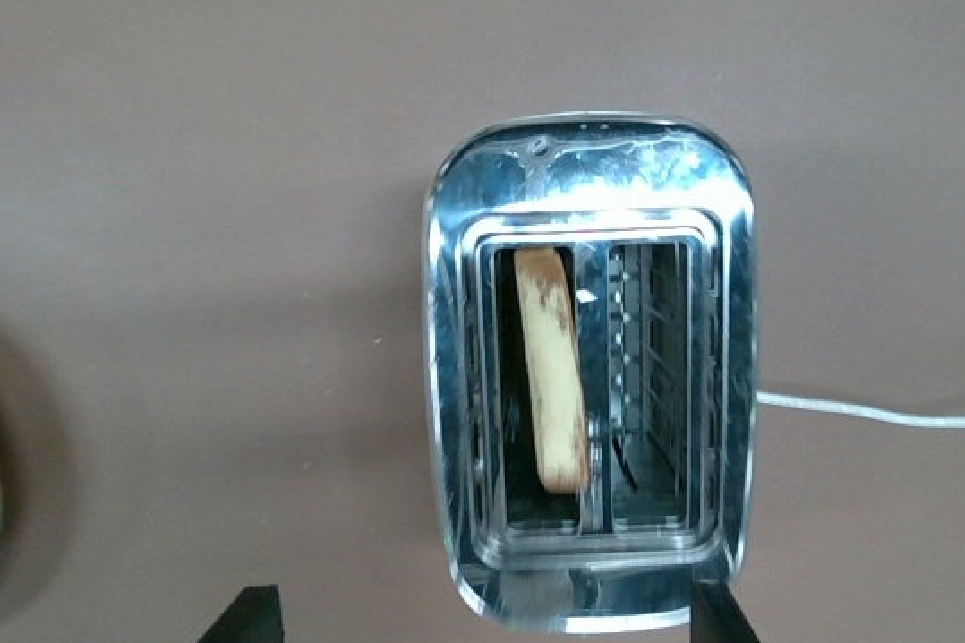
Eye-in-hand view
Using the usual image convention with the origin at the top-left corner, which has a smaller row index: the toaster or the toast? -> the toaster
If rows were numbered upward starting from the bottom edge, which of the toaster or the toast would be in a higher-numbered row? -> the toaster
